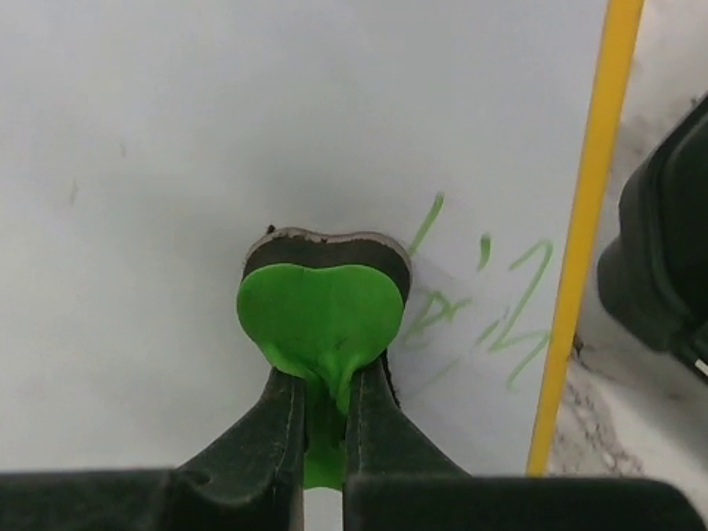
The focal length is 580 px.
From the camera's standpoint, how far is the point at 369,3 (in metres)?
0.107

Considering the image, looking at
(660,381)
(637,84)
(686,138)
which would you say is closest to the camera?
(686,138)

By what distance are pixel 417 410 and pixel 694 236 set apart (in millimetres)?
84

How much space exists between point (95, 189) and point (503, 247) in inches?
3.65

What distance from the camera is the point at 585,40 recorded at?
0.356 feet

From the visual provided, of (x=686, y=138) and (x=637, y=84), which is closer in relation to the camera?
(x=686, y=138)

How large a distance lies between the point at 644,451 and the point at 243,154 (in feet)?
0.706

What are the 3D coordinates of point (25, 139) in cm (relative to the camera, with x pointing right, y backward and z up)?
(-6.8, -12.1, 2.6)

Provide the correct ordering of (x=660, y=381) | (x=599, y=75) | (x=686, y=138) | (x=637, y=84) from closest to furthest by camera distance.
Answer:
1. (x=599, y=75)
2. (x=686, y=138)
3. (x=660, y=381)
4. (x=637, y=84)

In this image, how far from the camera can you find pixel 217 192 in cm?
12.8

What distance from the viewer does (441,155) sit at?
0.123 m

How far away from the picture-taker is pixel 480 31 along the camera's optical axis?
10.9 centimetres

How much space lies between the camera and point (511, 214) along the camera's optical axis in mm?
129

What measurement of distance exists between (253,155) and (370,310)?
0.041 m

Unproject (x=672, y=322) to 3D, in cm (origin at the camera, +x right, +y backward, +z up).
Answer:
(8.4, -14.9, -1.5)

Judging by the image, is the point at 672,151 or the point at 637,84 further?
the point at 637,84

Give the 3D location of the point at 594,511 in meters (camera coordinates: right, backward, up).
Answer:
(0.013, -0.030, -0.013)

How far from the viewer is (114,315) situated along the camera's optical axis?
147 mm

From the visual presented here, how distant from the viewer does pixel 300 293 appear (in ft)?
0.389

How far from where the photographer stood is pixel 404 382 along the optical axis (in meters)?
0.156

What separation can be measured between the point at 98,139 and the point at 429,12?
72mm

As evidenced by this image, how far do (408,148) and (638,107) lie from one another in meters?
0.193
